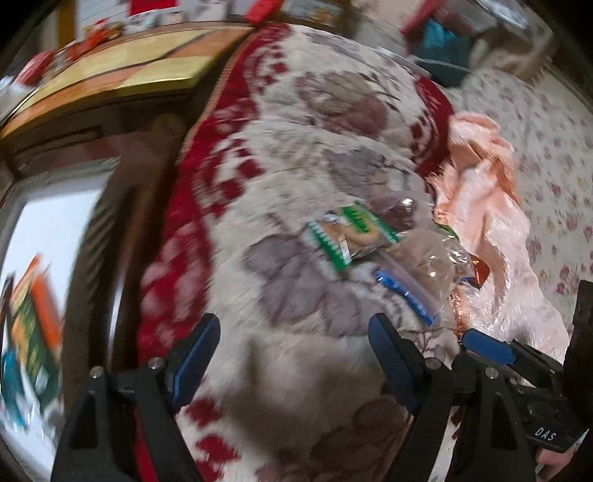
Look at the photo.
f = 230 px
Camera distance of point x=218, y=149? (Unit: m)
Approx. 0.24 m.
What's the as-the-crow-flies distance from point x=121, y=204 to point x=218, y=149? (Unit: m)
Approx. 0.13 m.
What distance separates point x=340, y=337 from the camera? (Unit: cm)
Approx. 17 cm.
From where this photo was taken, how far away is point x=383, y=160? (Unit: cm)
Approx. 30 cm.
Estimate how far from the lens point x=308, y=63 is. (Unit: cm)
Approx. 28 cm.
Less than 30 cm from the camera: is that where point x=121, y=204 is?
Yes.
